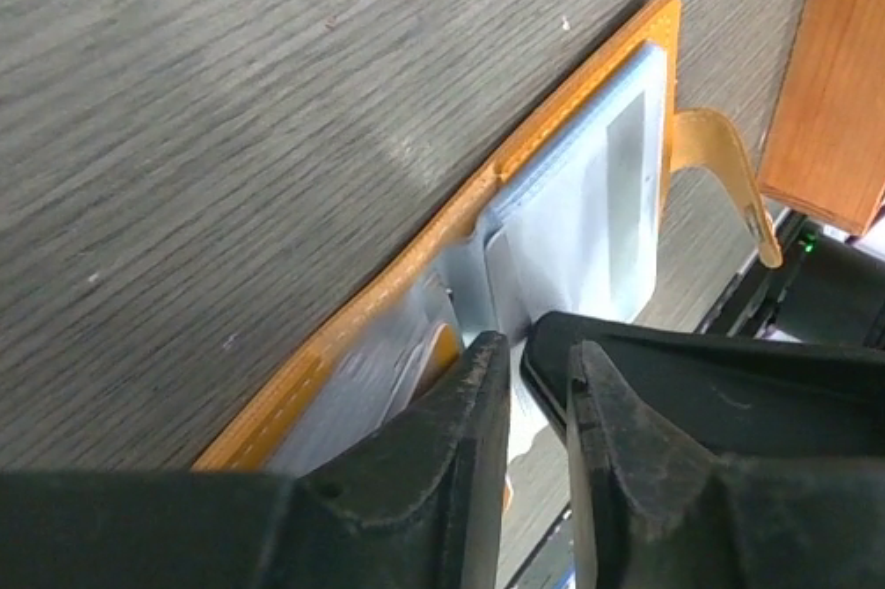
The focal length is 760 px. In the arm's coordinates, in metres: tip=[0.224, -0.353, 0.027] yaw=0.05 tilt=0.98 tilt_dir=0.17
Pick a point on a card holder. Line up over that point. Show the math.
Card holder: pixel (535, 247)
Spot straight below the gripper: (474, 314)
Gap right in the picture ≈ 0.010 m
Gap up in the picture ≈ 0.017 m
Picture right, in the arm's axes = (cos(yaw), sin(yaw)) = (cos(0.05), sin(0.05)) = (0.999, 0.050)
Picture up, in the arm's axes = (-sin(yaw), cos(yaw)) = (-0.050, 0.999)
Move = gap right × picture right + gap up × picture up = 0.010 × (0.999, 0.050) + 0.017 × (-0.050, 0.999) = (0.009, 0.017) m
New position = tip + move = (0.224, -0.353) + (0.009, 0.017) = (0.233, -0.336) m
Length of the move = √(0.009² + 0.017²) = 0.019 m
Lined up before moving (within 0.02 m)? 0.019 < 0.02, so yes
